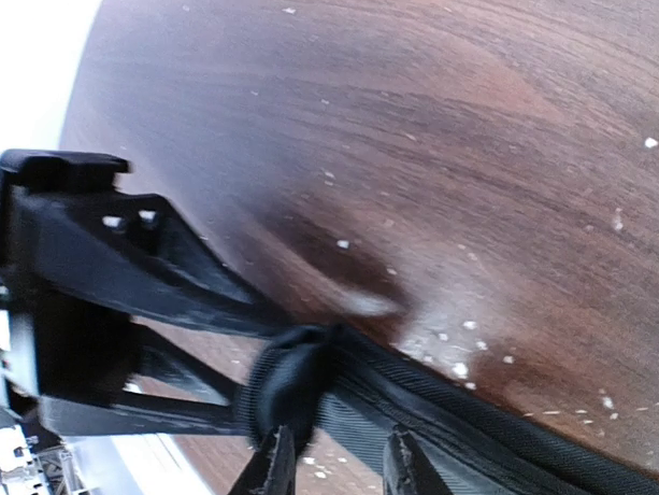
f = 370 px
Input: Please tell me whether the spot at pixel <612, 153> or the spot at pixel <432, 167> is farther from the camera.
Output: spot at pixel <432, 167>
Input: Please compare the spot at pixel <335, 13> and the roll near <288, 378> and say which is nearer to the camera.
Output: roll near <288, 378>
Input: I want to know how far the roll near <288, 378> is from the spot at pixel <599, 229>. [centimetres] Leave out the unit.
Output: 9.9
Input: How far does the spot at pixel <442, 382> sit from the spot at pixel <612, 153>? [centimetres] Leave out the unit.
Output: 8.9
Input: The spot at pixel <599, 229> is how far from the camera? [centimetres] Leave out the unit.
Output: 8.3
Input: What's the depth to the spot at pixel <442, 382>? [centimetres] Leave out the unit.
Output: 11.2
